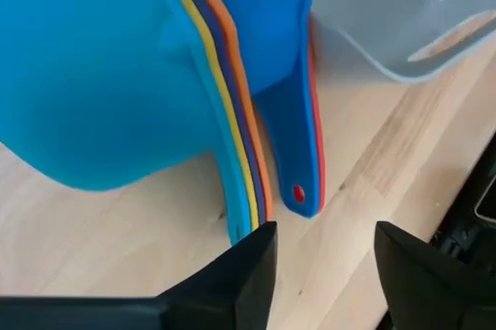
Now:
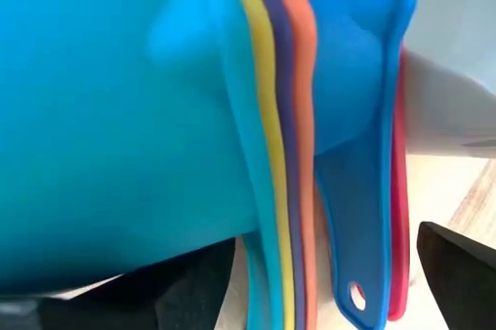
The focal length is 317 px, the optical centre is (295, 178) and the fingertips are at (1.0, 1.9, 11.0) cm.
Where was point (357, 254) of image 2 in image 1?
[295, 165]
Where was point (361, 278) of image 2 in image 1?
[300, 181]
